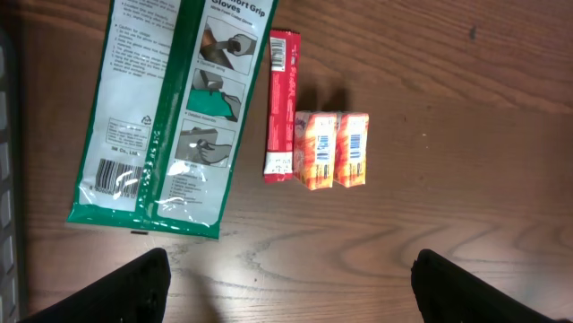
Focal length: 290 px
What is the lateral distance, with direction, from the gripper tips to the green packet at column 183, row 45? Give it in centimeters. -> 9.4 centimeters left to line up with the green packet.
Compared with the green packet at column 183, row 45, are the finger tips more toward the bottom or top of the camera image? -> The finger tips are nearer the bottom of the camera image than the green packet at column 183, row 45.
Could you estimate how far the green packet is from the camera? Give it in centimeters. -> Depth: 25.9 centimeters.
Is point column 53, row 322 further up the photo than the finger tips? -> No.
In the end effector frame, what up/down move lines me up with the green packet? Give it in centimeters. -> Move 5.2 centimeters up.
